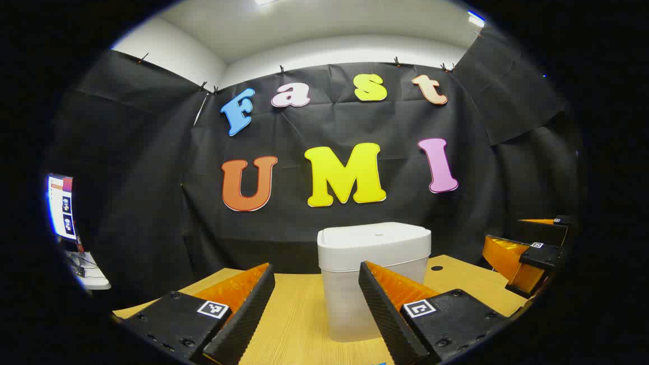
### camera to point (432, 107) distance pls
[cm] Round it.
77 cm

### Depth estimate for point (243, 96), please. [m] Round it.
0.89 m

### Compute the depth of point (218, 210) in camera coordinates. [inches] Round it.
29 in

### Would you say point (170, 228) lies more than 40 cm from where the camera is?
Yes

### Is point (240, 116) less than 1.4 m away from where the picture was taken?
Yes

